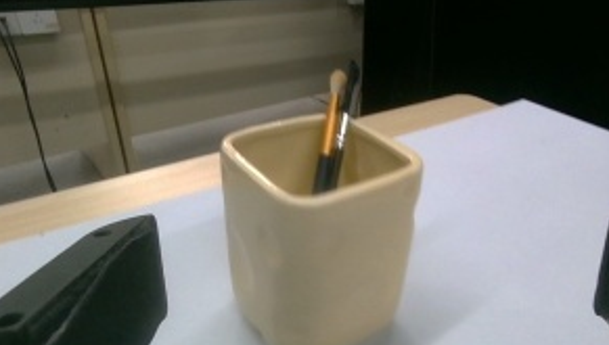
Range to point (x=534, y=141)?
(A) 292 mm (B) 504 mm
(B) 504 mm
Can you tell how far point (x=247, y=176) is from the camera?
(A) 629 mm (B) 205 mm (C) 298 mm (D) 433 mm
(B) 205 mm
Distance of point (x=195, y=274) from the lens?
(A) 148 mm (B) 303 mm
(B) 303 mm
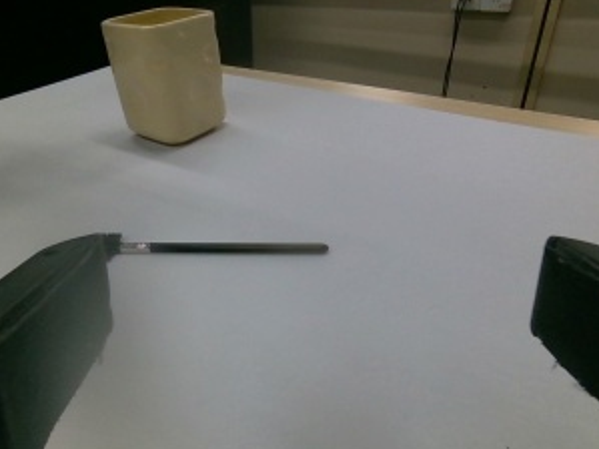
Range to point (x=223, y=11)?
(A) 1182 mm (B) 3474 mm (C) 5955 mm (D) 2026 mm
(A) 1182 mm
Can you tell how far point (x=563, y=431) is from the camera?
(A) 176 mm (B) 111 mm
(A) 176 mm
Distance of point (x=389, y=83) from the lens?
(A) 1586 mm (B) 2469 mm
(A) 1586 mm
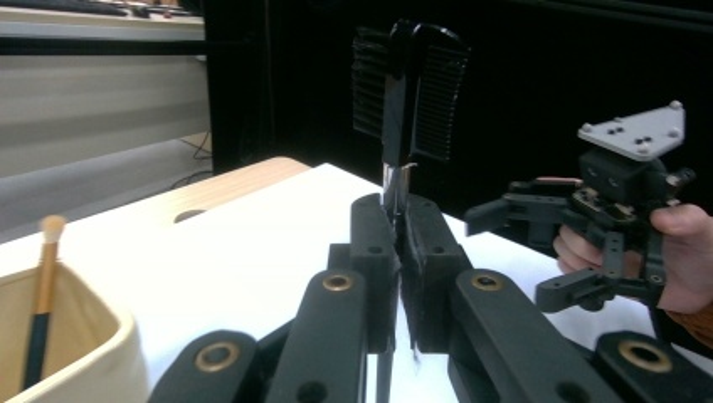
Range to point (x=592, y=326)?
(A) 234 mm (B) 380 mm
(B) 380 mm
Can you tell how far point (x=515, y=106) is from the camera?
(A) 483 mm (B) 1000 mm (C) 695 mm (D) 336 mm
(B) 1000 mm
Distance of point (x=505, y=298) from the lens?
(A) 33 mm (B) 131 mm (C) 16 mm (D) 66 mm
(D) 66 mm
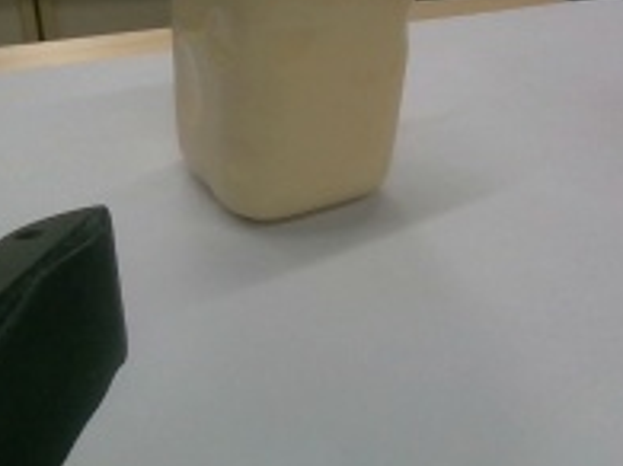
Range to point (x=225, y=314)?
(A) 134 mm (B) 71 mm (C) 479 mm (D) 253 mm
(D) 253 mm
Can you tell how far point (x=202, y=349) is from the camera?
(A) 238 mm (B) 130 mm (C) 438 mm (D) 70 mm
(A) 238 mm
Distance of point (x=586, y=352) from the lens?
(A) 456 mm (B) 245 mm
(B) 245 mm
